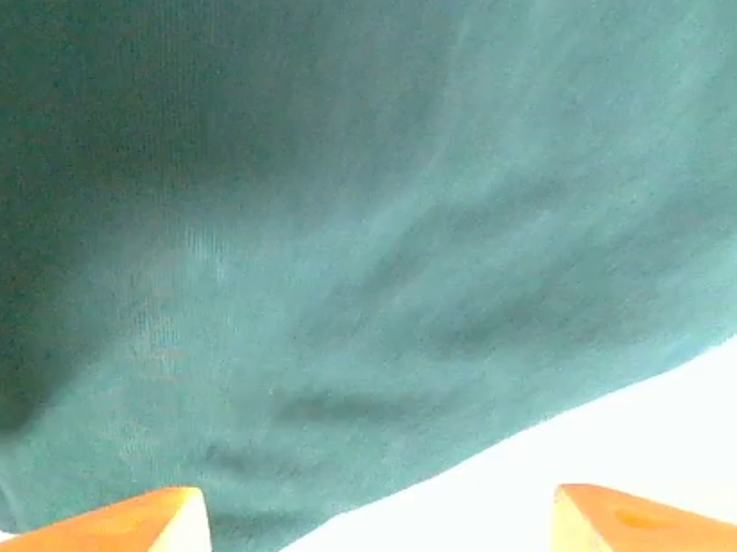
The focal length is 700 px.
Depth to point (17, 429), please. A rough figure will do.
Around 13 cm.
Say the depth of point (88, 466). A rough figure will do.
Around 14 cm.
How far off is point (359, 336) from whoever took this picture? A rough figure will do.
Around 16 cm.
